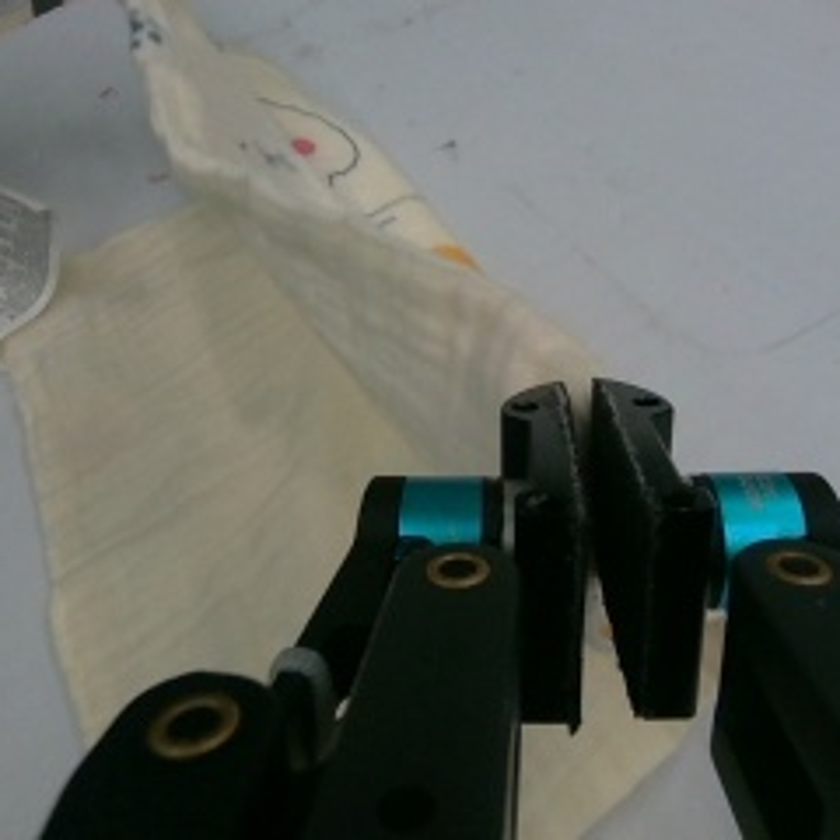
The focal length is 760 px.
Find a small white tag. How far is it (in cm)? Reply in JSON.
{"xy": [8, 295], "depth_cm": 30.0}
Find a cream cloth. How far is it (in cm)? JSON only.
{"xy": [267, 358], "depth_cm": 26.7}
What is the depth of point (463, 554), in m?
0.071
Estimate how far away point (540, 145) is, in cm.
31.4
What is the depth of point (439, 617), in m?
0.062
